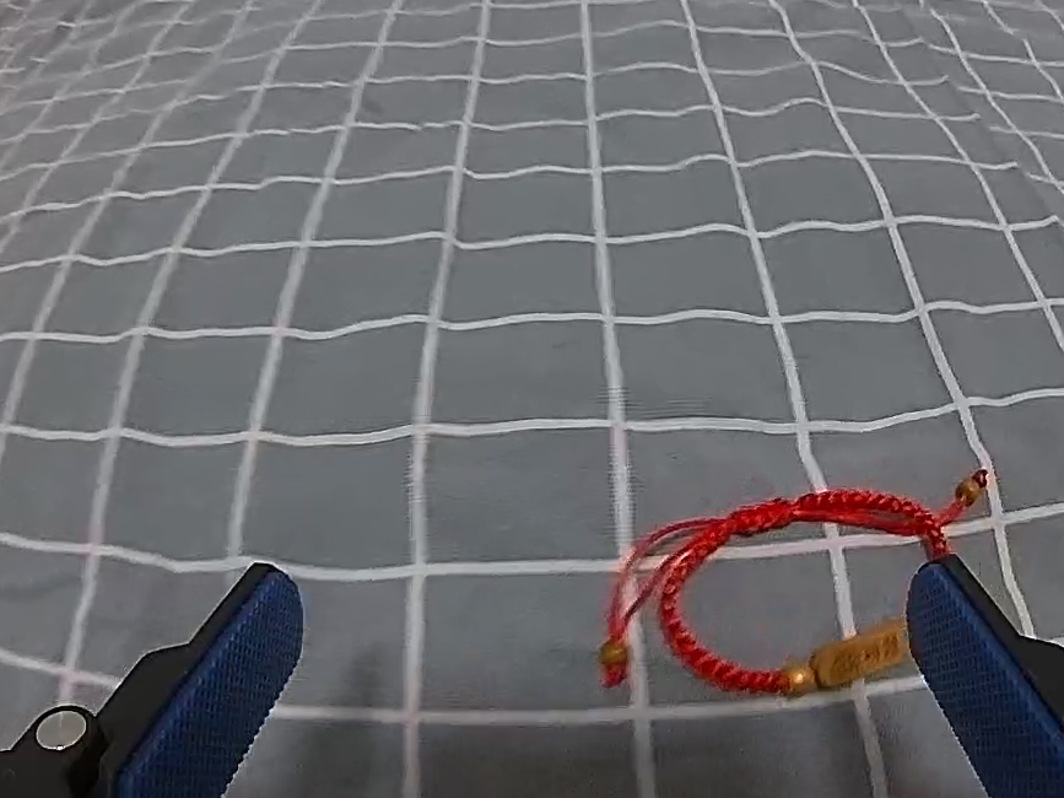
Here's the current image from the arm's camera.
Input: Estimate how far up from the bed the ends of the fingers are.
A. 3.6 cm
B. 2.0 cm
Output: A.
